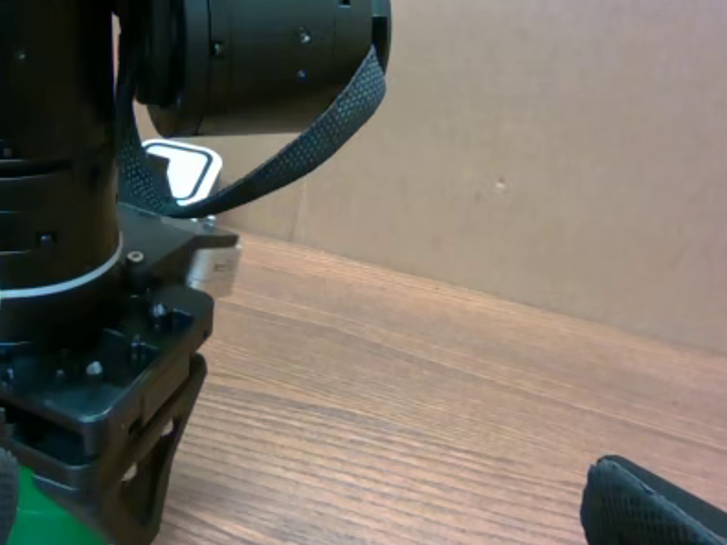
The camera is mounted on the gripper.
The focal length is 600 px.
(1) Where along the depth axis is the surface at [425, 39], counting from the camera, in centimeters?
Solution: 56.3 centimeters
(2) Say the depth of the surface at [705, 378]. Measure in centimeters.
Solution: 57.4 centimeters
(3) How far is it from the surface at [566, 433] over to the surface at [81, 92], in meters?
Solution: 0.408 meters
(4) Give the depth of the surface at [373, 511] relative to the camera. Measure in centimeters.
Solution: 33.8 centimeters
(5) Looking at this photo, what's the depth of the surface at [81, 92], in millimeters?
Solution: 138 millimeters
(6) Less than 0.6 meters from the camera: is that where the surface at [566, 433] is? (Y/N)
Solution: Y
